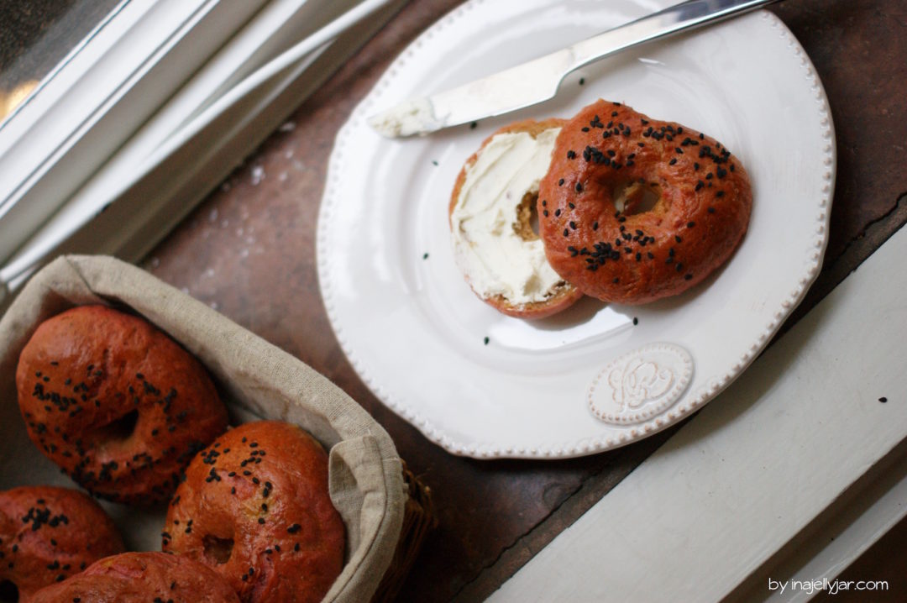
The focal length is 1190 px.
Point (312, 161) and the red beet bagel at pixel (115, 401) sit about 0.181m from each other.
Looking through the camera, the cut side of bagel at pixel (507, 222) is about 0.551m away.
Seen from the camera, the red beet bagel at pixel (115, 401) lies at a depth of 0.543m.
